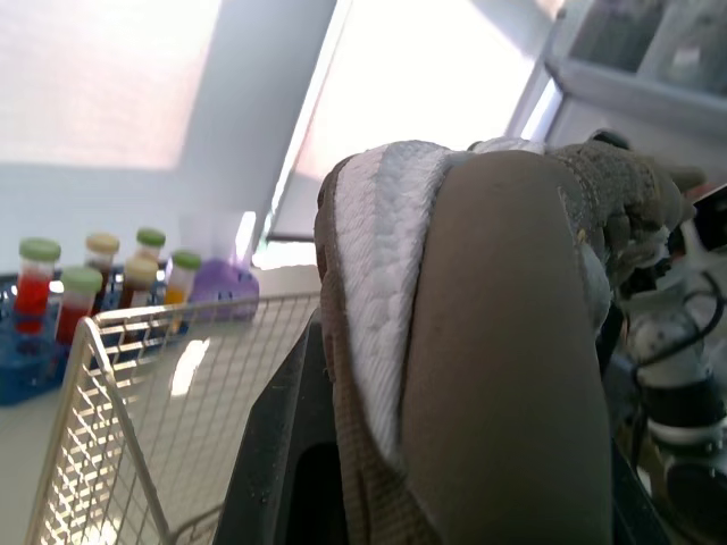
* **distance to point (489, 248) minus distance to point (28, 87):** -59.3cm
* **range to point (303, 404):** 6.4cm
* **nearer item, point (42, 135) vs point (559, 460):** Point (559, 460)
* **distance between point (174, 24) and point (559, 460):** 92.2cm
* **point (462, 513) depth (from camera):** 6.1cm
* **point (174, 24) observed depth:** 77.9cm
